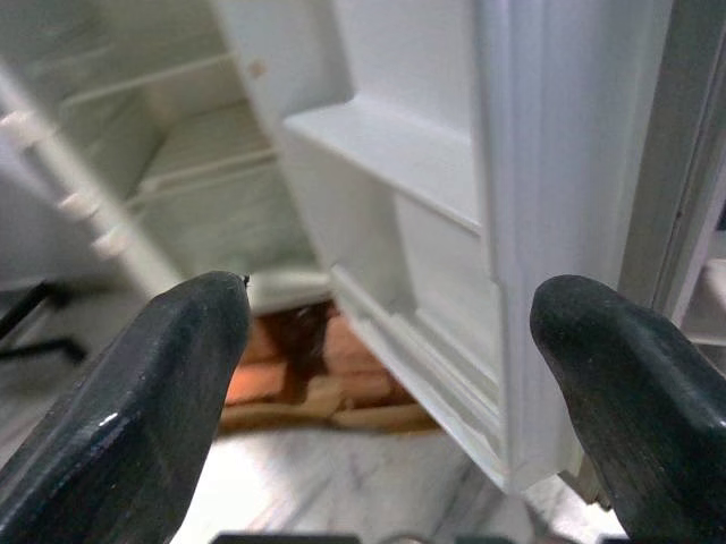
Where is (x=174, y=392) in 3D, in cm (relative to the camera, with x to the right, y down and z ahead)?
(-2.7, 1.7, 6.6)

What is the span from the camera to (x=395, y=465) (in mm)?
830

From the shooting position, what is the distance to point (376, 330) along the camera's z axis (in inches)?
27.12

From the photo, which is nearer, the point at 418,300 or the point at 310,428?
the point at 418,300

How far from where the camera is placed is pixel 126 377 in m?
0.06

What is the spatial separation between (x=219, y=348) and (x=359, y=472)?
2.715 feet

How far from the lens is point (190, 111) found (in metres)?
0.93

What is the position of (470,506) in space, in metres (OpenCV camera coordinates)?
(0.173, 0.384, 0.754)

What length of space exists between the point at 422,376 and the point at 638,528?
568mm

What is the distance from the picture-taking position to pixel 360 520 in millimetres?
775

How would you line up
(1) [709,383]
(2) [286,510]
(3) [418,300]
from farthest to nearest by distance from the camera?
(2) [286,510] → (3) [418,300] → (1) [709,383]

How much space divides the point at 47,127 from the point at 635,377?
0.76 meters

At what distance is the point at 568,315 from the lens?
0.291 feet

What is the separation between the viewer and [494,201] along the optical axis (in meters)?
0.28

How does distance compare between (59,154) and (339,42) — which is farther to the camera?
(59,154)

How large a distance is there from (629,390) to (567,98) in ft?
0.70

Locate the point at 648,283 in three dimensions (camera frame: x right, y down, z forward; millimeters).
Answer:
(214, 8, 345)

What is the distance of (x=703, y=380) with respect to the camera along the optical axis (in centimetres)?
6.2

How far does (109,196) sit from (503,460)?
0.68 m

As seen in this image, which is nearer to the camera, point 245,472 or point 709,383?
point 709,383

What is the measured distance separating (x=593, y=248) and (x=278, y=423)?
767 mm

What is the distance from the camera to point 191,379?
0.07 m

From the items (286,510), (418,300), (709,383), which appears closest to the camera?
(709,383)
